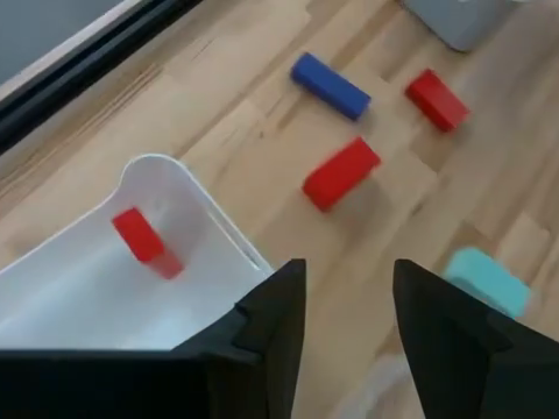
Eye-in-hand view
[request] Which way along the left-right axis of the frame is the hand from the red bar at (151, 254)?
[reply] right
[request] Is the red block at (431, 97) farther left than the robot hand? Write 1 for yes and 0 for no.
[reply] 0
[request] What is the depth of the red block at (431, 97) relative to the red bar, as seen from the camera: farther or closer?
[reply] farther
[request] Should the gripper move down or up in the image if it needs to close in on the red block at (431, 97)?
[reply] up
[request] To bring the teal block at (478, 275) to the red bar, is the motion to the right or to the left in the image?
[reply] left
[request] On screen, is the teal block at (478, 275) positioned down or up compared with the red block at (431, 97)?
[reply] down
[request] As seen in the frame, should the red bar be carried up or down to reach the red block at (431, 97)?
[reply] up
